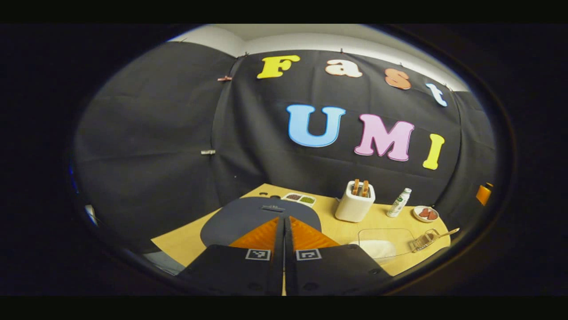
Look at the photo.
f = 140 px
Prompt: Work out how far the spot at (329, 256) is from the camera's viewpoint.
1: 0.239 m
2: 0.031 m
3: 0.061 m
4: 0.120 m
Response: 3

Prompt: Can you estimate how far the spot at (213, 248) is from the spot at (268, 80)?
1: 9.834 m
2: 4.609 m
3: 1.013 m
4: 2.161 m
Response: 3

Prompt: What's the length of the vector from the spot at (355, 191) to the spot at (329, 256)?
1: 0.138 m
2: 0.549 m
3: 0.275 m
Response: 2

Prompt: Figure out whether the spot at (213, 248) or the spot at (267, 154) is nearer the camera.
1: the spot at (213, 248)
2: the spot at (267, 154)
Response: 1

